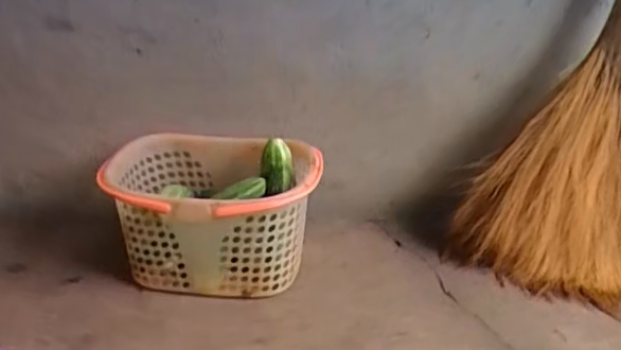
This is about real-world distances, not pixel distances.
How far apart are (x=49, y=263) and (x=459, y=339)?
0.846 m

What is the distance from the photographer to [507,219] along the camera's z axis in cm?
127.3

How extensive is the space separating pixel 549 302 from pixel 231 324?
0.605 meters

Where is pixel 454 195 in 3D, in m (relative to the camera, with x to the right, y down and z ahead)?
(0.307, 0.044, 1.323)

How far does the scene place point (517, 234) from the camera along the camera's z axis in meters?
1.271

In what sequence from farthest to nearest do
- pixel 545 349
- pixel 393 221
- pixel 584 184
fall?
pixel 393 221 > pixel 584 184 > pixel 545 349

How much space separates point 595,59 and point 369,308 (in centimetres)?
67.3

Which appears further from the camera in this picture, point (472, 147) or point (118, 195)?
point (472, 147)

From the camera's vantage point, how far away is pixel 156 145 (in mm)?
1425

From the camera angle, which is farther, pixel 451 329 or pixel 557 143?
pixel 557 143

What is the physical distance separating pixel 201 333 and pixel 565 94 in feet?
2.758

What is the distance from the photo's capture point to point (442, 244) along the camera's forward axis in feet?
4.237

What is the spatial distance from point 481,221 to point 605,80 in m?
0.373

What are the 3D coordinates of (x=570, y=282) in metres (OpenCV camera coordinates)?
(0.520, 0.215, 1.235)

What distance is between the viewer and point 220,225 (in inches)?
43.14

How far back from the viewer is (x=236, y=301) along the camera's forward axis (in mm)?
1187

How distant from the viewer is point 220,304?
1181 mm

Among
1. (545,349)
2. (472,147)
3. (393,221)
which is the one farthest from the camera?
(472,147)

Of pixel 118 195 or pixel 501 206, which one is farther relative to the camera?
pixel 501 206

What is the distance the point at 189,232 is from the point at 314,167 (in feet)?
0.879

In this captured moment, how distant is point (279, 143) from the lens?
1.249m

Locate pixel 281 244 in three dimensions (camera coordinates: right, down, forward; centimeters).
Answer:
(-5.4, 12.8, 114.0)

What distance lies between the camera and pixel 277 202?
3.540ft
